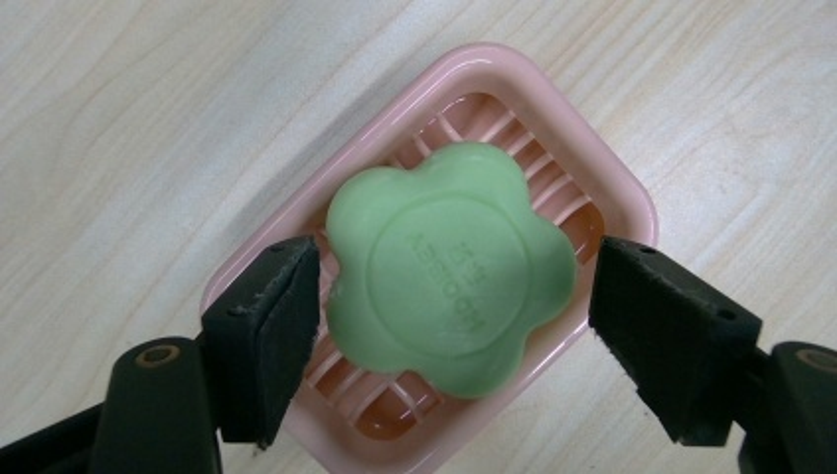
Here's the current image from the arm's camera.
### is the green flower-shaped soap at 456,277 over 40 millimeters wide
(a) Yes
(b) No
(a)

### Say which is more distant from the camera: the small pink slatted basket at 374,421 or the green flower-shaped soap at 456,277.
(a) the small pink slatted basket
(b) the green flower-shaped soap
(a)

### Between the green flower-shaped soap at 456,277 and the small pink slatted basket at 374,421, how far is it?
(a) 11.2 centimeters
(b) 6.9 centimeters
(b)

